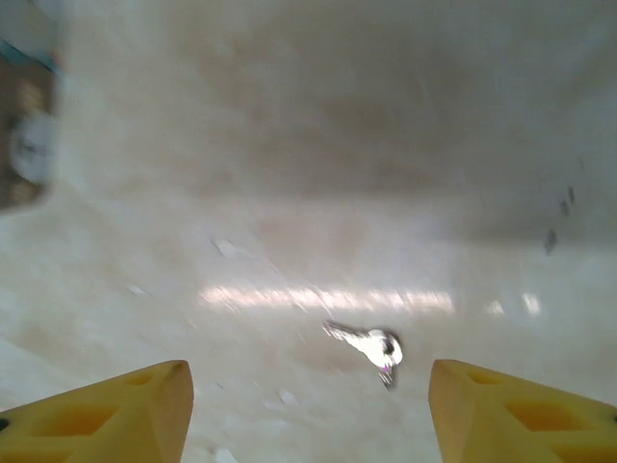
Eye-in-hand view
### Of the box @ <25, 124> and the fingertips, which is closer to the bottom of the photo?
The fingertips.

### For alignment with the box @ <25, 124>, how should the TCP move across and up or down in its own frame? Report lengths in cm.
Left: 11.0 cm, then up: 4.8 cm.

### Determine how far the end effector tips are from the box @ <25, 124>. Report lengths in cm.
About 14.5 cm.

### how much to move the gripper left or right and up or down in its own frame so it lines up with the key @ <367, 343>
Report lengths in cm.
Right: 2.3 cm, then down: 3.1 cm.

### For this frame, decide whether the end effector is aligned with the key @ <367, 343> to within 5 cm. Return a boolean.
true

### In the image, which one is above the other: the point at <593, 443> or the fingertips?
The fingertips.

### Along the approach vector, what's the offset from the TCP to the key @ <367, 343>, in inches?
Roughly 1.8 in.

